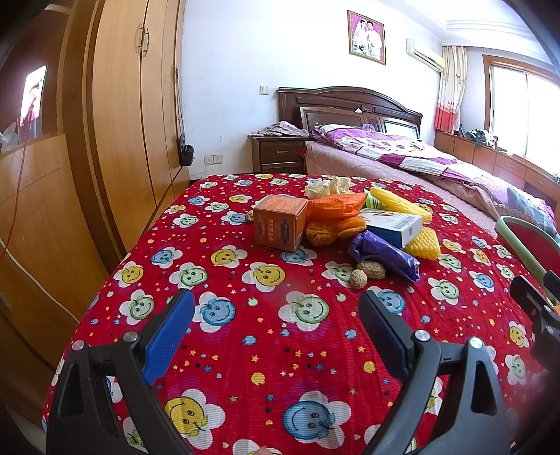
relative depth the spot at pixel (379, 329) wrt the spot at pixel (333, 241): -0.143 m
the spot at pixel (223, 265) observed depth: 0.209 m
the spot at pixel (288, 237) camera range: 0.219 m
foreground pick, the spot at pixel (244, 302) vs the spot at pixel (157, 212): the spot at pixel (244, 302)
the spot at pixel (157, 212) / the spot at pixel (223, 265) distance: 0.818 m
